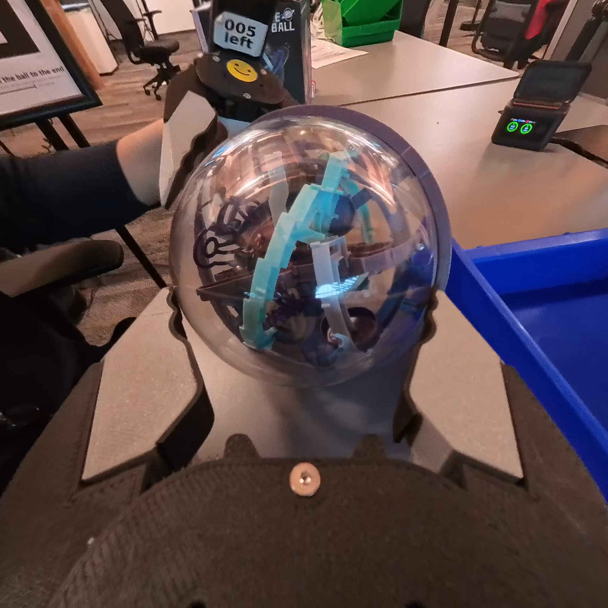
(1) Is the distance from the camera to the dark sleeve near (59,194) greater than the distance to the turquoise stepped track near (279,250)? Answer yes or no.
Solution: yes
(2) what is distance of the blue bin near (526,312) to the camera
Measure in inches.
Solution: 8.8
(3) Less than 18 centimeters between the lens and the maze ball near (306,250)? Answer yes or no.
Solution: yes
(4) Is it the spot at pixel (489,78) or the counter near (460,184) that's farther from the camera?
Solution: spot at pixel (489,78)
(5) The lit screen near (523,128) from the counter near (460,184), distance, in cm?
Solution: 15.0
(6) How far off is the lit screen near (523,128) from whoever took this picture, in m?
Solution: 0.381
